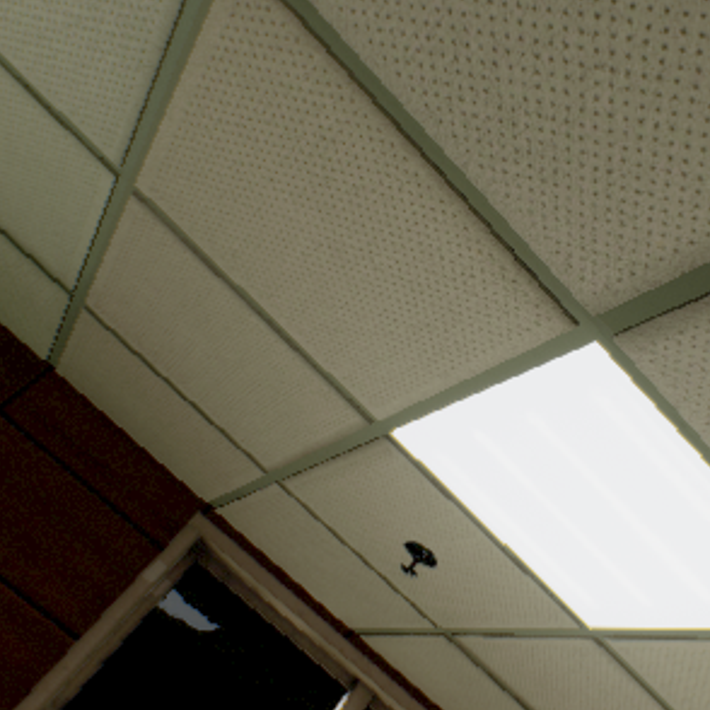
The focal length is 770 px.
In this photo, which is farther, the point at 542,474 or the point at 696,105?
the point at 542,474

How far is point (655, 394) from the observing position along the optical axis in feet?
5.07

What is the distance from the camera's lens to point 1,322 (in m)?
4.00

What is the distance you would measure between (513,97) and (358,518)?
6.79 ft

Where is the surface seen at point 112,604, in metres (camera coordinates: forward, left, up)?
(3.85, 1.06, -1.14)

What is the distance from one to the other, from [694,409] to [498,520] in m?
0.98

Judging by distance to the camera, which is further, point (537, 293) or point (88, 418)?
point (88, 418)

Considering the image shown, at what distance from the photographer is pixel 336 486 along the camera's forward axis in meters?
2.94

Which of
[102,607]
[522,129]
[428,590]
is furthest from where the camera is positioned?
[102,607]

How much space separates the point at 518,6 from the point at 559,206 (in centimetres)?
36

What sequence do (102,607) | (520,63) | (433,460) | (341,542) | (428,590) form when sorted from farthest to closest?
1. (102,607)
2. (341,542)
3. (428,590)
4. (433,460)
5. (520,63)

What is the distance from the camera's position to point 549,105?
123 centimetres

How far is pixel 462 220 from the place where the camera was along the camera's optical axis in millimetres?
1544

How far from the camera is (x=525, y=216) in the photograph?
1425 millimetres

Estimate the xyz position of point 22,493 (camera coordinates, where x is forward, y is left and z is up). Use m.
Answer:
(3.86, 1.44, -0.63)

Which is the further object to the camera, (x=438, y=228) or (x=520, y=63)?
(x=438, y=228)

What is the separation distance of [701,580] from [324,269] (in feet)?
4.13

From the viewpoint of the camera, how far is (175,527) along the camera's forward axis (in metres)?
4.07

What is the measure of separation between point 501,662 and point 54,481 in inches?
86.7

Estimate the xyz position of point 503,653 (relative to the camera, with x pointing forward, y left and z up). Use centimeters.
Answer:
(312, -62, -122)

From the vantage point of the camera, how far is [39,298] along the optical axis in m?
3.43

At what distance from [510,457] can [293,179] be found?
2.97 ft

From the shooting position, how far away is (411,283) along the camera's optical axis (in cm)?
180
